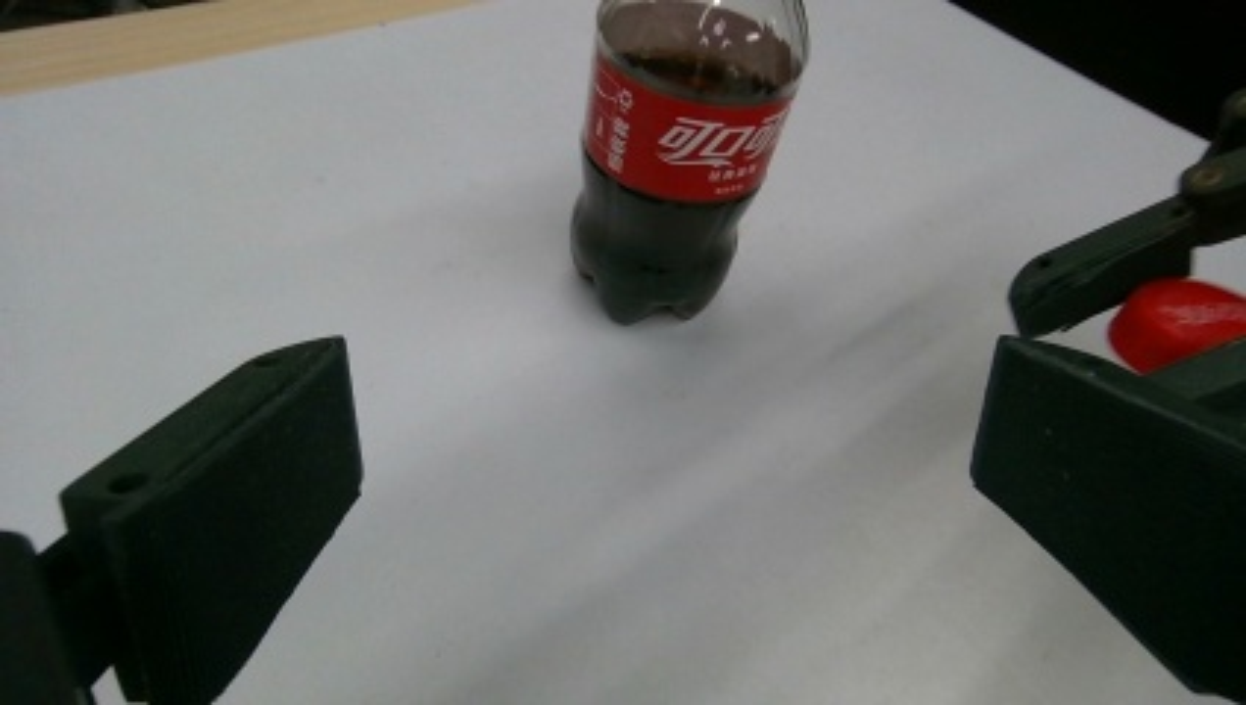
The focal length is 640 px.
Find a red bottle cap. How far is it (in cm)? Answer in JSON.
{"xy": [1179, 315], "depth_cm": 14.0}
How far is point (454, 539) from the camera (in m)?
0.187
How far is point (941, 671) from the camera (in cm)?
18.5
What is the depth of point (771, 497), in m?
0.210
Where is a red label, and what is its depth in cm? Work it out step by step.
Pixel: (686, 151)
Endpoints: (588, 115), (768, 157)
Size in pixels = √((768 − 588)² + (157 − 115)²) = 185 px
Actual size ≈ 5.5 cm
Distance = focal length × actual size ÷ size in pixels = 640 × 5.5 ÷ 185 = 19.0 cm
